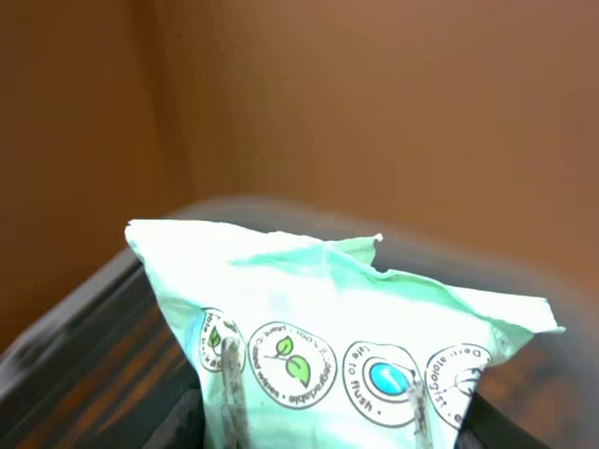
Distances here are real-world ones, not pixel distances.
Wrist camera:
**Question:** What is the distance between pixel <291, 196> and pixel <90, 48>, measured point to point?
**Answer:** 343 millimeters

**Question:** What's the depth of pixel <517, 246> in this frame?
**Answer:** 570 millimeters

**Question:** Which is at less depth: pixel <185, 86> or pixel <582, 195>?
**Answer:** pixel <582, 195>

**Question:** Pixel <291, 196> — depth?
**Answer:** 677 millimeters

